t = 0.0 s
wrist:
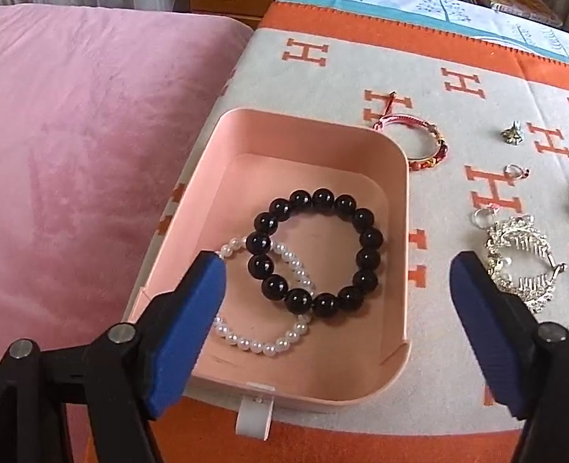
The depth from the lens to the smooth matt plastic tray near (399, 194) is 9.2 inches.
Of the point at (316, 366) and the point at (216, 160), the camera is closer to the point at (316, 366).
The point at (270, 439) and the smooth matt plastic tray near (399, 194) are 6.6 inches apart.
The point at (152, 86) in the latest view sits 20.9 inches from the camera.
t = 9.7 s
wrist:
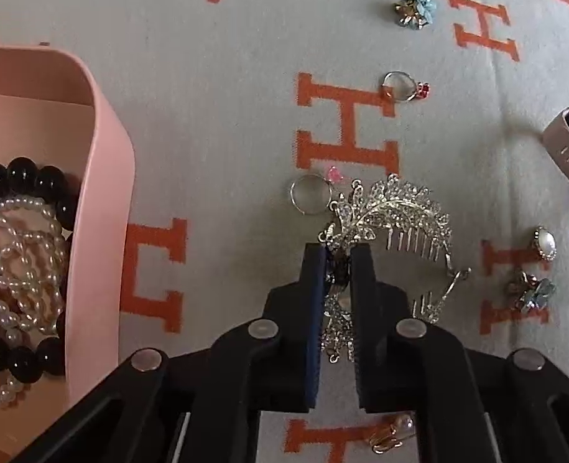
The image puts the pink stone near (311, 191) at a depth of 6.1 inches.
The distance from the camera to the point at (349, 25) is 6.5 inches.
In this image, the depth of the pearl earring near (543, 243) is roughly 6.3 inches.
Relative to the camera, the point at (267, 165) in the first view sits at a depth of 11.2 inches.
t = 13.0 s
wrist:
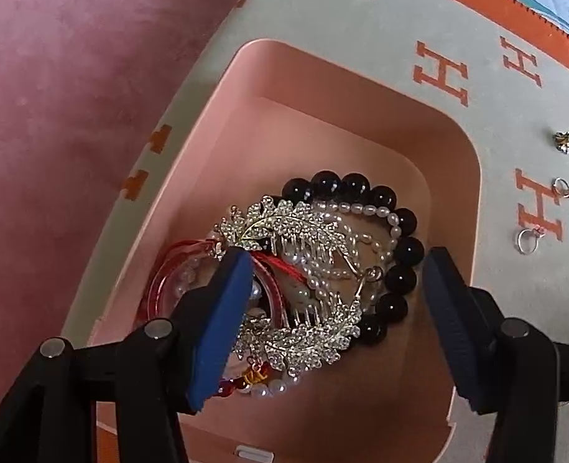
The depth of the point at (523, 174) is 9.0 inches.
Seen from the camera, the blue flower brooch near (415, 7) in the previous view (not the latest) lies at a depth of 6.3 inches.
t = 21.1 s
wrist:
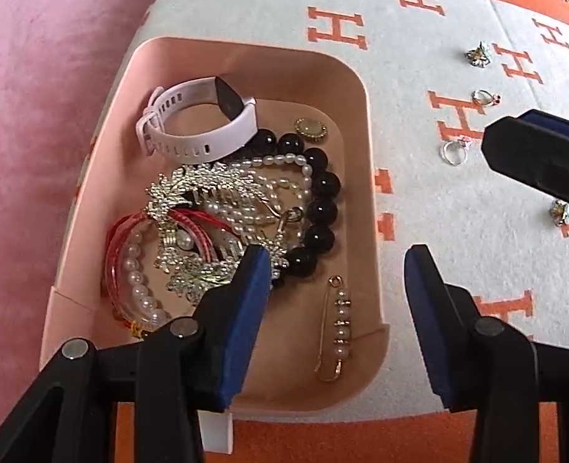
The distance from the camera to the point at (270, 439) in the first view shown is 7.4 inches.
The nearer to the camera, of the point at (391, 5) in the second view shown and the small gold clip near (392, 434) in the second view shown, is the small gold clip near (392, 434) in the second view shown.
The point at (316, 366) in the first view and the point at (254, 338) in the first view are 1.5 inches apart.
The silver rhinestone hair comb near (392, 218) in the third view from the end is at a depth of 6.2 inches.
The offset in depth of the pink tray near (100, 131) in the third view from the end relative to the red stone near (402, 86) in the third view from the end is -2.4 inches.
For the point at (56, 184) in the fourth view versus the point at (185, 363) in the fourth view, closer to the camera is the point at (185, 363) in the fourth view.
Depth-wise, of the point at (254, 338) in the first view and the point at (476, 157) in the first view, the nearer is the point at (254, 338) in the first view.
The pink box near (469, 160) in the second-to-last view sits 6.7 inches from the camera.
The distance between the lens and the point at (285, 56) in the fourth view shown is 7.6 inches.
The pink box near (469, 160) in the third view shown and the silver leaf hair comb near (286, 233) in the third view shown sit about 3.8 inches from each other.
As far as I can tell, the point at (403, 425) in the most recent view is 6.6 inches from the camera.
